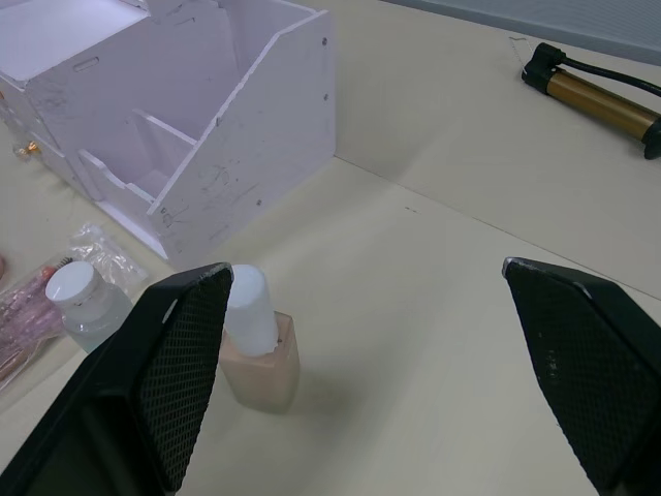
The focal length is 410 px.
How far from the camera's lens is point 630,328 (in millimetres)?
64

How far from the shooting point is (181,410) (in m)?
0.070

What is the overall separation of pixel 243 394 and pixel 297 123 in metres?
0.211

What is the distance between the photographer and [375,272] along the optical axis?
30.9cm

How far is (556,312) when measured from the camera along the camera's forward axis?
79 millimetres

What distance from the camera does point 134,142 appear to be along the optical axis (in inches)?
13.63

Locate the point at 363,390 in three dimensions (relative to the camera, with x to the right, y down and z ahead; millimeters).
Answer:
(20, 90, 248)

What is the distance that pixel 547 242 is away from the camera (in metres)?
0.322

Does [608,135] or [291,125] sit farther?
[608,135]

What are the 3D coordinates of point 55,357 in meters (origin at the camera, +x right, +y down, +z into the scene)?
(-0.184, 0.075, 0.267)

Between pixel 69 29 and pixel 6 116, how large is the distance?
99 mm

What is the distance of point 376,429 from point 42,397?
0.208 meters

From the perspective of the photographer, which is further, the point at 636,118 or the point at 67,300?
the point at 636,118

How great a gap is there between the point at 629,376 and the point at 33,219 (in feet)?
1.410

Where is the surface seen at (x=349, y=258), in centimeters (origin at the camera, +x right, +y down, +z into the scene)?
(1.5, 1.1, 32.0)

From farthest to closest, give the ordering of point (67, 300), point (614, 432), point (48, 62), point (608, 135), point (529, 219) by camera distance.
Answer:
point (608, 135) → point (529, 219) → point (48, 62) → point (67, 300) → point (614, 432)

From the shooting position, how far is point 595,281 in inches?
2.92

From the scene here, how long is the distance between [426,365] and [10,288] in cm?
31.0

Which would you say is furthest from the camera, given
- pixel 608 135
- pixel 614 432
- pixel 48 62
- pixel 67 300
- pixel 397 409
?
pixel 608 135

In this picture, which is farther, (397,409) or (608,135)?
(608,135)

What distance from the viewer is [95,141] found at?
32.0 cm

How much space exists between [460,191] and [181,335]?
1.091 ft

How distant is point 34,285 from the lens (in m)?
0.305
